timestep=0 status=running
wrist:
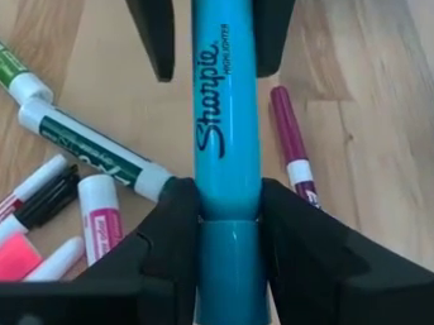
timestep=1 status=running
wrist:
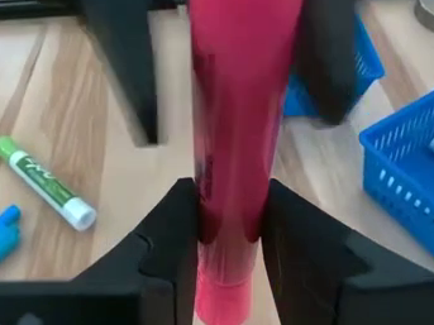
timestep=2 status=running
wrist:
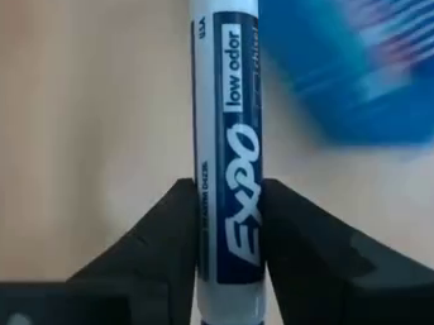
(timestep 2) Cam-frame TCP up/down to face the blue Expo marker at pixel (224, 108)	up
